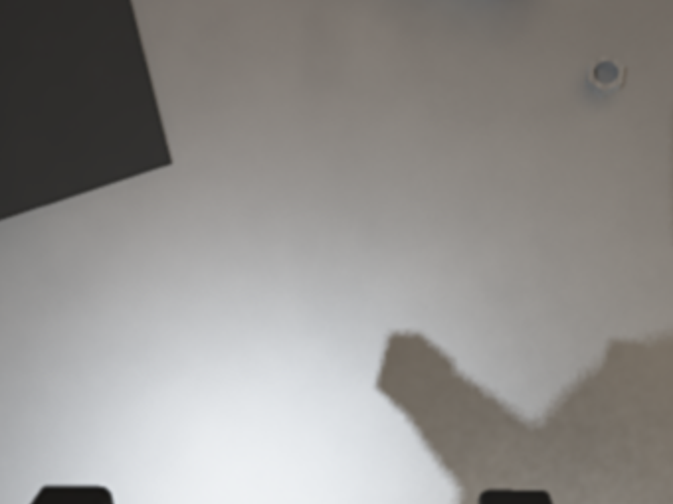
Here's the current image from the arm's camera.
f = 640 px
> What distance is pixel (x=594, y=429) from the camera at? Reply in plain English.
It's roughly 6.7 inches from the lens.
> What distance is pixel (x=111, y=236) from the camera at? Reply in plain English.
It's roughly 8.3 inches from the lens.
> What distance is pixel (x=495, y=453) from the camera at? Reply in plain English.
It's roughly 6.9 inches from the lens.
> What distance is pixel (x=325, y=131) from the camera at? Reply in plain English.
It's roughly 8.0 inches from the lens.
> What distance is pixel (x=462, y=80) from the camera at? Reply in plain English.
It's roughly 7.7 inches from the lens.
